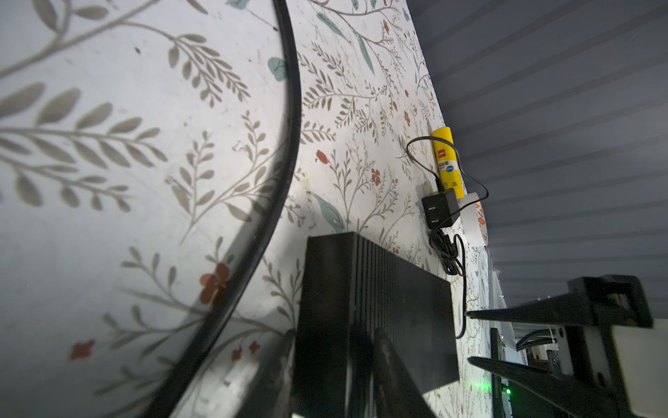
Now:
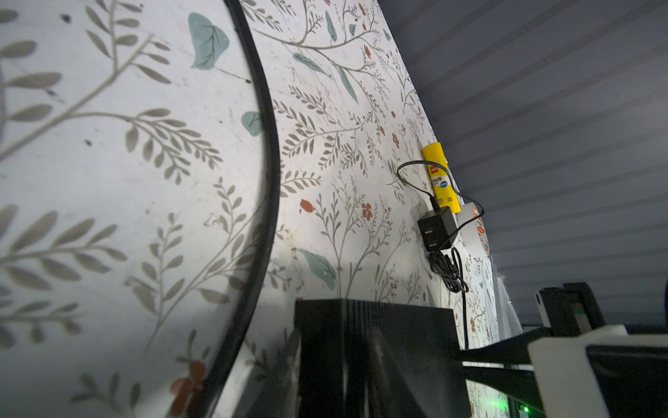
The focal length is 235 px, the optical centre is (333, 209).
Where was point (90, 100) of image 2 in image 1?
[139, 13]
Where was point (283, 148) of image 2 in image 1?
[304, 99]
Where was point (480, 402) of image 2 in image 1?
[466, 376]
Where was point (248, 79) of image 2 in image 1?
[276, 27]
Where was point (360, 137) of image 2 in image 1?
[374, 106]
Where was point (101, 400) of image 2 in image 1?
[145, 272]
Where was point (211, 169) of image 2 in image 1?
[240, 101]
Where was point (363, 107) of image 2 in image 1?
[379, 79]
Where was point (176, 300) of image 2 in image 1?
[207, 208]
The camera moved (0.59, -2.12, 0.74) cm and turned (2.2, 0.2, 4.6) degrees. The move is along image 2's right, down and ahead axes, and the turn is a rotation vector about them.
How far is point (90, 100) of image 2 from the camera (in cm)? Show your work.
Same point in image 1: (139, 13)
Lens distortion: small, but non-square pixels can throw off triangulation
Estimated depth: about 7.2 cm
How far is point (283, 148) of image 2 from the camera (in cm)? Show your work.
Same point in image 1: (304, 99)
Lens distortion: small, but non-square pixels can throw off triangulation
Estimated depth: about 13.0 cm
